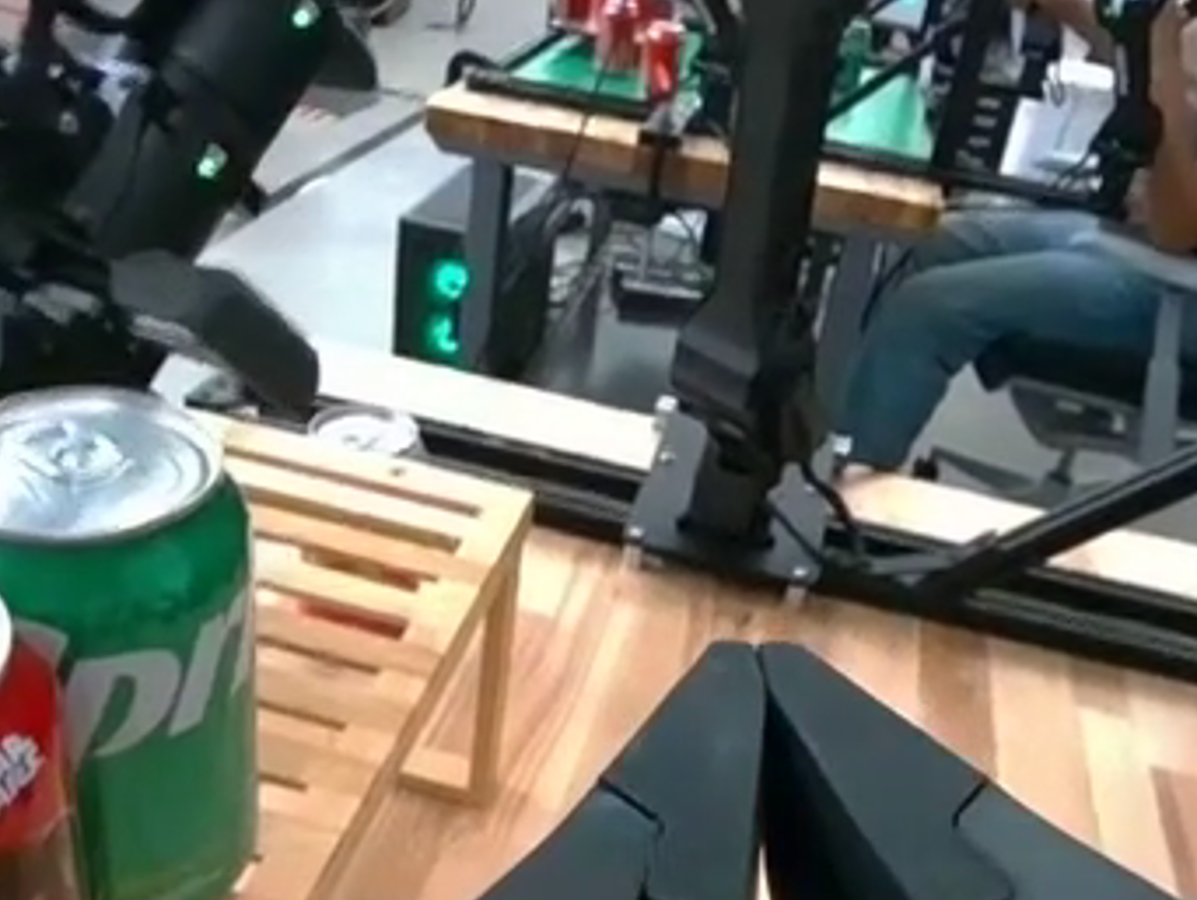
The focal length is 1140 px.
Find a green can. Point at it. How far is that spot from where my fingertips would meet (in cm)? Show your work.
Where the fingertips would meet: at (763, 698), depth ~ 11.0 cm
Green can: at (85, 506), depth ~ 21.4 cm
Forward = object depth - fingertip depth = 21.4 - 11.0 = 10.4 cm
Right of the fingertips ~ -11.8 cm
Down from the fingertips ~ -1.8 cm
Straight-line distance = sqrt(forward**2 + right**2 + down**2) = sqrt(10.4**2 + (-11.8)**2 + (-1.8)**2) = 15.8 cm
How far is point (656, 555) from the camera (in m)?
0.740
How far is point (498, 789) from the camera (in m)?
0.555
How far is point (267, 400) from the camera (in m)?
0.322
